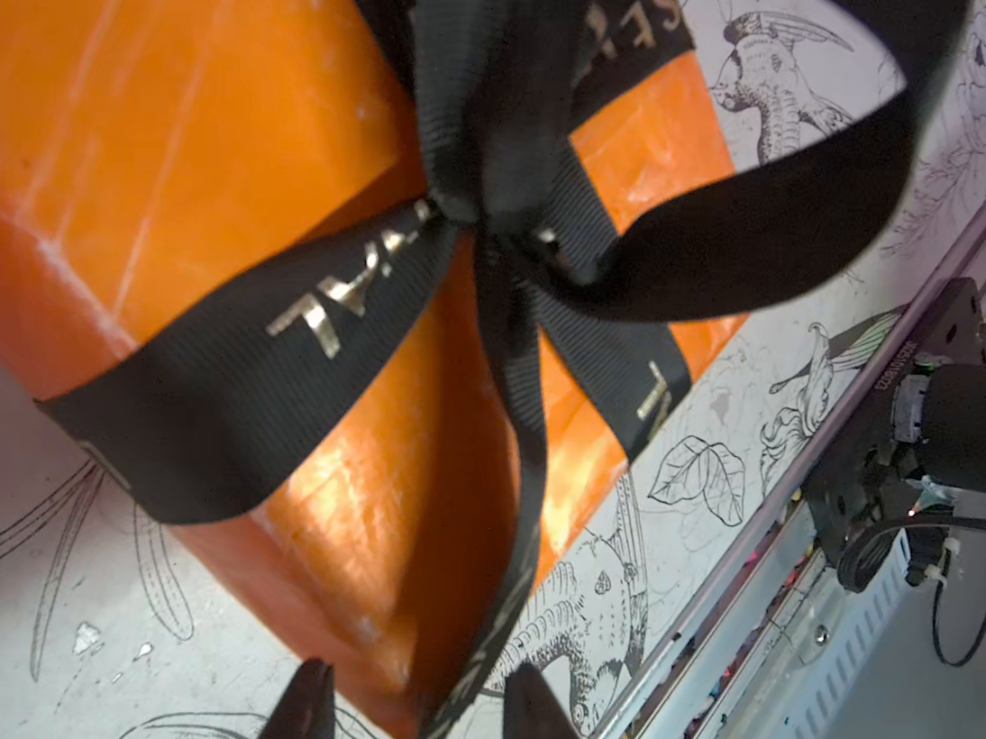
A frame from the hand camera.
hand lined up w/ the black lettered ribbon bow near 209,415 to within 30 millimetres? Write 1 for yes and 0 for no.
0
